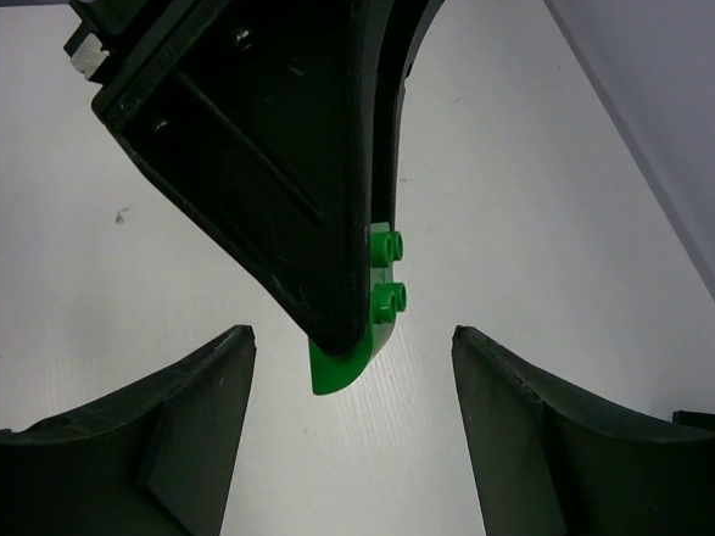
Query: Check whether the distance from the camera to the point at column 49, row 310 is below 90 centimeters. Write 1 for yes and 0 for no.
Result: 1
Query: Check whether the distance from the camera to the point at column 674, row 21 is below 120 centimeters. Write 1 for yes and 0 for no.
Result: 1
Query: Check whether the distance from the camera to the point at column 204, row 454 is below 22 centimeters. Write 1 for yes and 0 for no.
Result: 1
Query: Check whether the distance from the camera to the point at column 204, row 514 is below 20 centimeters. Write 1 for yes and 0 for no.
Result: 1
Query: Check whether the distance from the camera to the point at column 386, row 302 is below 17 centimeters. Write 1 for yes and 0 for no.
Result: 1
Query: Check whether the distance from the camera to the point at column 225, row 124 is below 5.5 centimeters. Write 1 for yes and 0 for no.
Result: 0
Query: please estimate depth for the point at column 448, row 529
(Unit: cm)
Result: about 36.4 centimeters
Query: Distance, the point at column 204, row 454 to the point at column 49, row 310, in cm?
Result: about 35.3 centimeters
